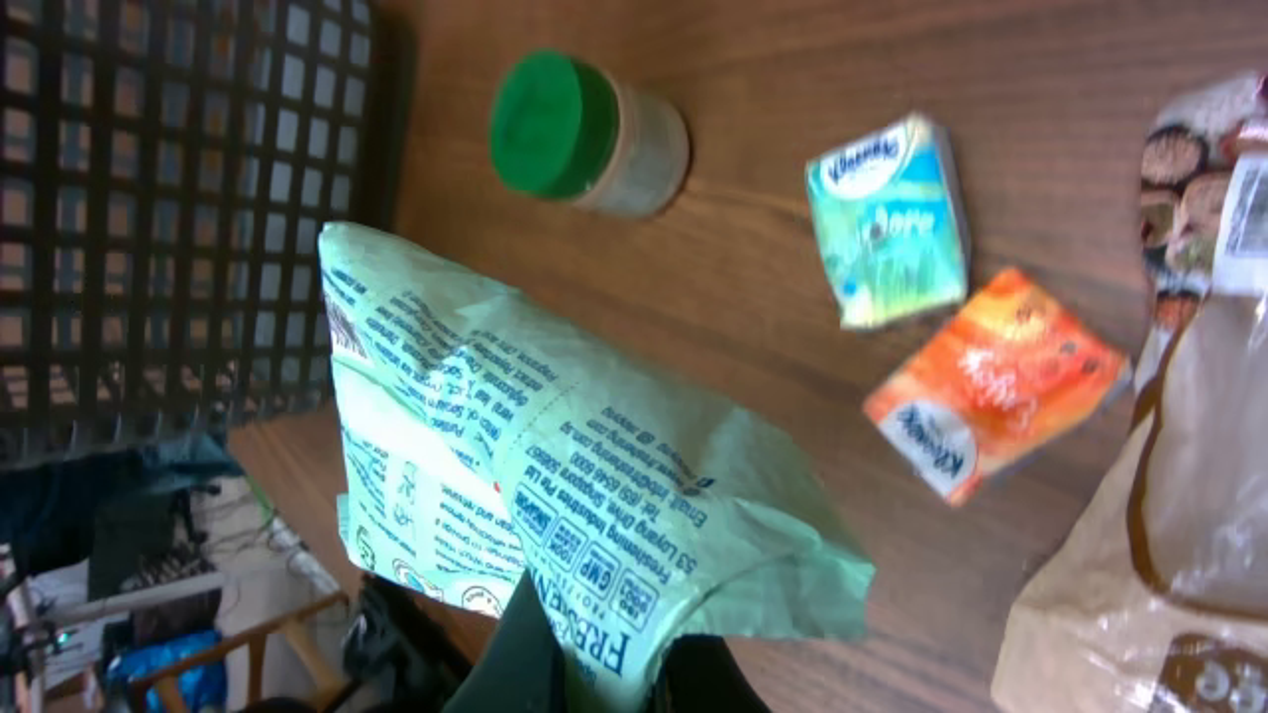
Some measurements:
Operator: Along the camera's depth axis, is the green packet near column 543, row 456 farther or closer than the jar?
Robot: closer
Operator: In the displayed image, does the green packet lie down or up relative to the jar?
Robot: down
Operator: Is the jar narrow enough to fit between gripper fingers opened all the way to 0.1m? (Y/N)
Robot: Y
